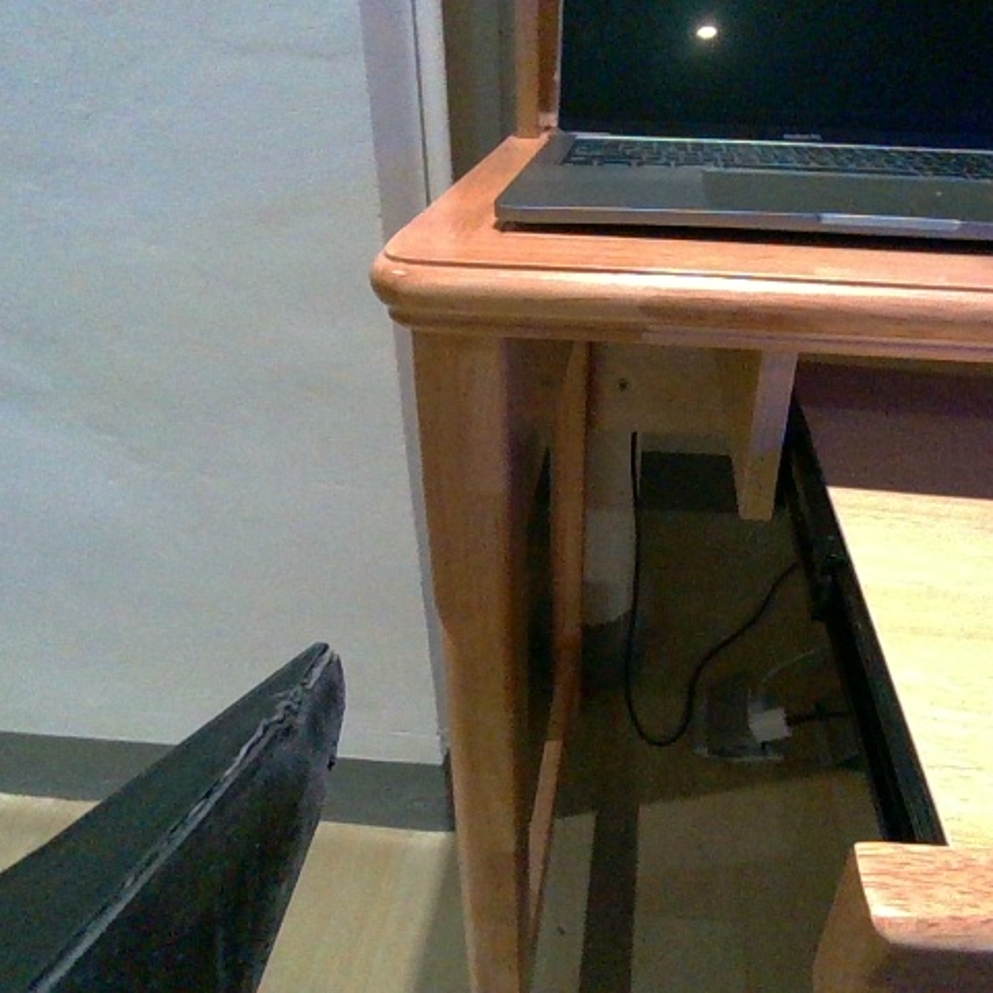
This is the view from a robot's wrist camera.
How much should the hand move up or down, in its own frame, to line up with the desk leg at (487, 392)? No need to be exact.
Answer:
You'd move 5 cm down.
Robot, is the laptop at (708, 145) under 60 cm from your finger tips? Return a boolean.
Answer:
True
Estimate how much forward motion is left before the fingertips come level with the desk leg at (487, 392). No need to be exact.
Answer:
Looks like 22 cm.
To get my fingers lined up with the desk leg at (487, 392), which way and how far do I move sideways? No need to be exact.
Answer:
5 cm left, more or less.
